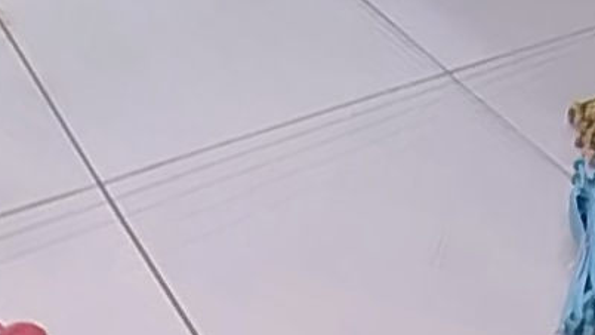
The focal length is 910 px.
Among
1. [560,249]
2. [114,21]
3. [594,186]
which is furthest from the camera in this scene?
[114,21]

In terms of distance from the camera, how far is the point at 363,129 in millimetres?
952

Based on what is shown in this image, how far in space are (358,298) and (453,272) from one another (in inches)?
4.41

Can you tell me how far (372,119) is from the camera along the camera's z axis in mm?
948

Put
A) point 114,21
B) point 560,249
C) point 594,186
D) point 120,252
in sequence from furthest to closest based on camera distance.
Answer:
point 114,21 → point 560,249 → point 120,252 → point 594,186

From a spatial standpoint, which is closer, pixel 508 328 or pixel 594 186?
pixel 594 186

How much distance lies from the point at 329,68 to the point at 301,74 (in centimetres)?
3.9

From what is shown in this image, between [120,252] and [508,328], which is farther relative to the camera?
[508,328]

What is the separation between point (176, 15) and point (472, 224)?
47.3cm

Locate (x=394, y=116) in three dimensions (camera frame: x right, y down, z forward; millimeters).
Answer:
(101, -53, 943)

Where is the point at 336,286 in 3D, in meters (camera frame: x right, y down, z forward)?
(0.044, 0.134, 1.024)

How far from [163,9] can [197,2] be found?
43 millimetres

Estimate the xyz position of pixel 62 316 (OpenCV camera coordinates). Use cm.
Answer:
(-22.4, 14.4, 90.6)

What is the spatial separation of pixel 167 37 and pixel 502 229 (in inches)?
19.91

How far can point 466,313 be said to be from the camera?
1026 millimetres

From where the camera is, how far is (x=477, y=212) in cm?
97.6

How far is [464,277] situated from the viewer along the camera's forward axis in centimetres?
101.0

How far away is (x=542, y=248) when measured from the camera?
97.8cm

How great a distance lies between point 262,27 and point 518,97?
0.345m

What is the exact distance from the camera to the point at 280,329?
40.58 inches

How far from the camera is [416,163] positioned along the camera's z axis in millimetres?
966

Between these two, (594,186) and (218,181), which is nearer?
(594,186)

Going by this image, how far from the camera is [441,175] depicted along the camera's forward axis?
3.162 ft
